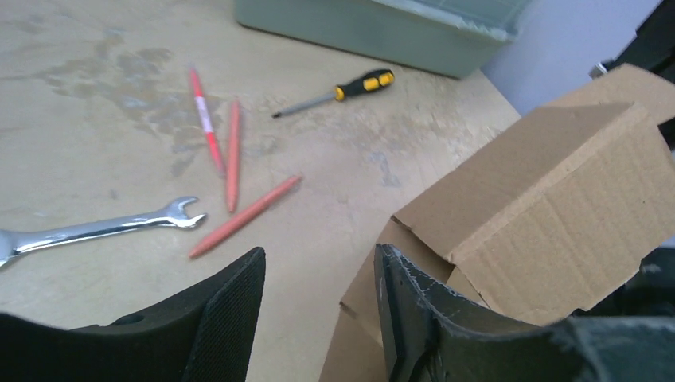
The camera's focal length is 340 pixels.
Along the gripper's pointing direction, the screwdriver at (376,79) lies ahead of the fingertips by 14.1 inches.
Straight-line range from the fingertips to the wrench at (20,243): 10.7 inches.
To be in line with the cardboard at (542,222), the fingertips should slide 3.0 inches to the right.
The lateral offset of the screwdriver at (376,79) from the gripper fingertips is 2.2 inches to the right.
